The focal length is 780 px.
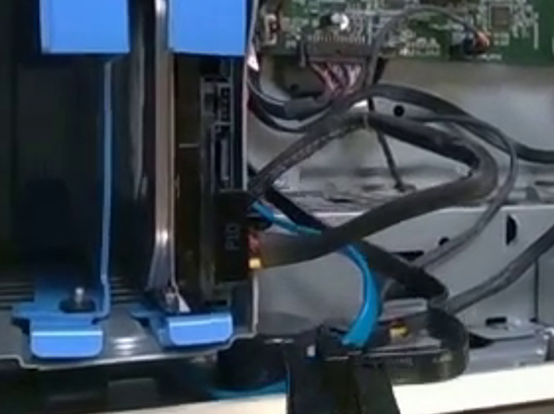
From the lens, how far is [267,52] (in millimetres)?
337

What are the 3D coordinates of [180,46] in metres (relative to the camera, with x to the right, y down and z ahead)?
(-0.024, -0.039, 0.188)

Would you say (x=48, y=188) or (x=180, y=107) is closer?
(x=180, y=107)

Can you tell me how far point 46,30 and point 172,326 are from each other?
0.08m

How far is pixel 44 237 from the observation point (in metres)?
0.32

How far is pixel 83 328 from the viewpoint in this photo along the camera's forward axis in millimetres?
185

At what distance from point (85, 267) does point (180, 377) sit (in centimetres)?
9.0

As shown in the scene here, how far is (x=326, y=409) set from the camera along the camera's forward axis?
0.14 metres

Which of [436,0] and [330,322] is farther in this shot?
[436,0]

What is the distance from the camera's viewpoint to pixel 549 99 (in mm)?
401

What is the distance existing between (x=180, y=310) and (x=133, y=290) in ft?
0.08

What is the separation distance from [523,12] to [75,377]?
0.29 metres

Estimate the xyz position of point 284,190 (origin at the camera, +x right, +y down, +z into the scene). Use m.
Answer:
(0.003, -0.008, 0.354)

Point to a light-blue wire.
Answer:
(369, 304)

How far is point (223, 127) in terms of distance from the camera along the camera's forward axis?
199 mm

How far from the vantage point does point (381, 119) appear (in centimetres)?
35.0

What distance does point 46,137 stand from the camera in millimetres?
318

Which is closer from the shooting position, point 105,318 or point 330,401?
point 330,401
